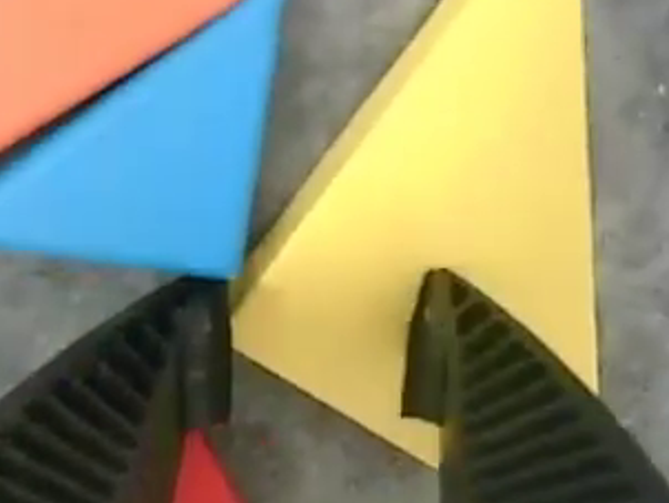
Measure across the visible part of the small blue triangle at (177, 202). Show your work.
Physical span ≈ 2.6 cm
Opposite edges: (101, 97), (231, 277)
Span in pixels = √((231 - 101)² + (277 - 97)²) = 222 px
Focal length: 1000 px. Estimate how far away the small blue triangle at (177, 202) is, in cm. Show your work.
Distance = focal length × physical span / span in pixels = 1000 × 2.6 / 222 = 11.7 cm
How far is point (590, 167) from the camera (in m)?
0.133
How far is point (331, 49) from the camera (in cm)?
12.1
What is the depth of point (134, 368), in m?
0.105
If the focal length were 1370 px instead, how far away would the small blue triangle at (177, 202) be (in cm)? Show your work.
Distance = focal length × physical span / span in pixels = 1370 × 2.6 / 222 = 16.0 cm
